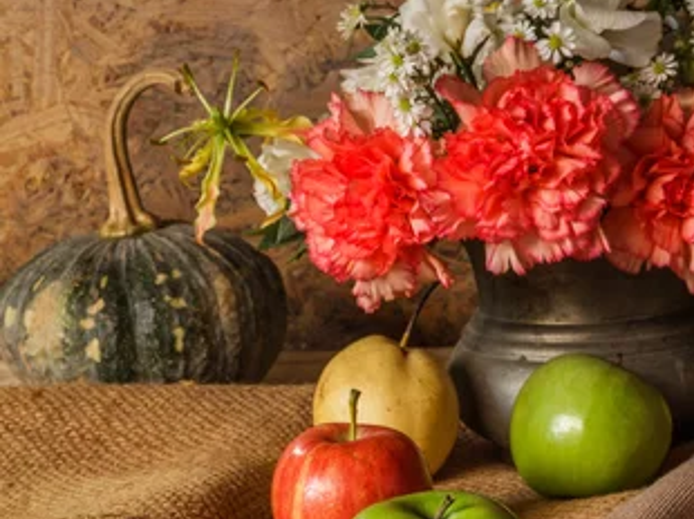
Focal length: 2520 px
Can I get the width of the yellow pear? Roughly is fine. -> 3 in, roughly.
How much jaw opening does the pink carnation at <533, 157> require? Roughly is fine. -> I'd estimate 4 in.
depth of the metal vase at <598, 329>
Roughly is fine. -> It's roughly 48 in from the lens.
